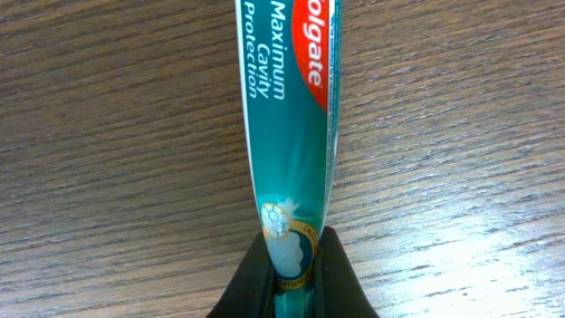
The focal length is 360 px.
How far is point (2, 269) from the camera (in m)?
0.106
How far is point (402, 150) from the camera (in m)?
0.096
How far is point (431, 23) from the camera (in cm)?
9.1
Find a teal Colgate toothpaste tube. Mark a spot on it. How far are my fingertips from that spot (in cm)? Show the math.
Where the fingertips would meet: pixel (282, 251), depth: about 9.5 cm
Teal Colgate toothpaste tube: pixel (287, 86), depth: about 7.1 cm
Forward = object depth - fingertip depth = 7.1 - 9.5 = -2.4 cm
Right of the fingertips: about 0.1 cm
Down from the fingertips: about -4.1 cm
Total distance = sqrt(forward^2 + right^2 + down^2) = sqrt((-2.4)^2 + 0.1^2 + (-4.1)^2) = 4.8 cm
